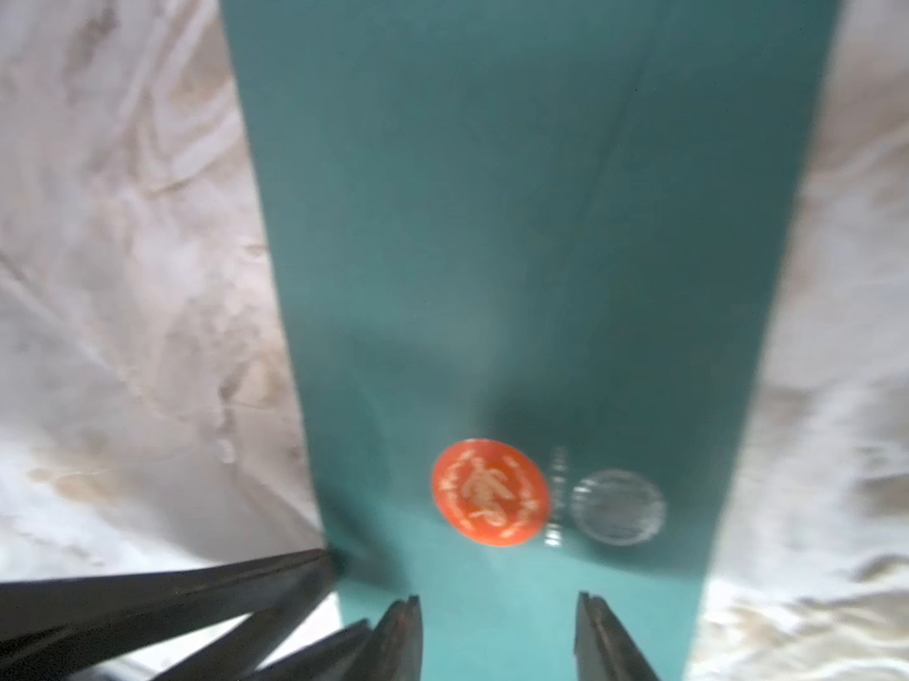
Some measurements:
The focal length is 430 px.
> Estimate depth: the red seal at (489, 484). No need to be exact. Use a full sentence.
The red seal at (489, 484) appears at a camera distance of 4 in.
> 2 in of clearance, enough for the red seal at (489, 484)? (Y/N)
Y
